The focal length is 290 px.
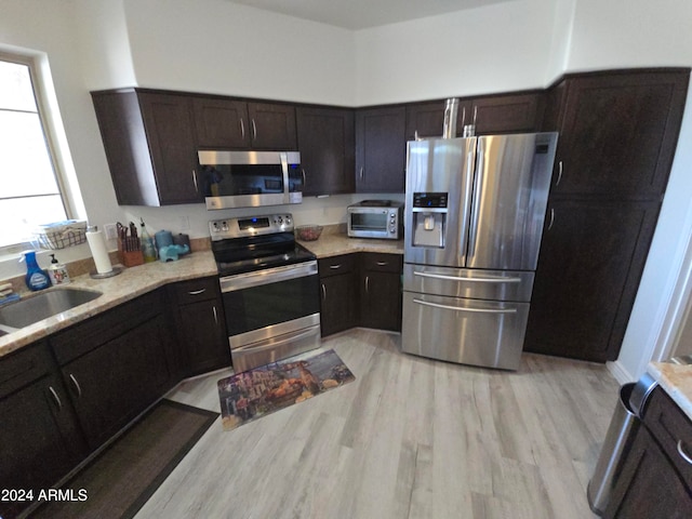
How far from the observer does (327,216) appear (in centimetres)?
318

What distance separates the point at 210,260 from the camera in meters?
2.37

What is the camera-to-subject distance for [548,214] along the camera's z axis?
7.14ft

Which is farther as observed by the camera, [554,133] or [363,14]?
[363,14]

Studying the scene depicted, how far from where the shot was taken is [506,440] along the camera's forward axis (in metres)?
1.75

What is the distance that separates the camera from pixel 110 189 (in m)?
2.21

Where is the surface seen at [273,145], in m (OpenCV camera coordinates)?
(-0.61, -0.96, 2.44)

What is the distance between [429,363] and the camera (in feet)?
8.12

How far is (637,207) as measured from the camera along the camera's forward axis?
2.00m

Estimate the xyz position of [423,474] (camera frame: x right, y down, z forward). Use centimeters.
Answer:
(42, 117, 158)

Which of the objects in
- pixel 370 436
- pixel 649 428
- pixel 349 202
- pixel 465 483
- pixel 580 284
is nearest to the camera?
pixel 649 428

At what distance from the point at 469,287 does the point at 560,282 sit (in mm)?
749

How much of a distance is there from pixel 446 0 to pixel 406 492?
10.7ft

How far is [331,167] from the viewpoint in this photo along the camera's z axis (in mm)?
2773

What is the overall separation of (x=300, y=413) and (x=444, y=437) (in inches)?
37.3

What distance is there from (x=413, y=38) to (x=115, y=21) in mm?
2203

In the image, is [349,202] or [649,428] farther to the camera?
[349,202]

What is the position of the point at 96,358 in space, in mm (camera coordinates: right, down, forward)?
(-1396, 554, 1624)

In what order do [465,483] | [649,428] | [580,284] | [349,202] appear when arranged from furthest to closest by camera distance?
[349,202]
[580,284]
[465,483]
[649,428]

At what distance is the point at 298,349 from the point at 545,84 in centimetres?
294

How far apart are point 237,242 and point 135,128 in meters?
1.09

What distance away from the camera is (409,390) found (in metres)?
2.18
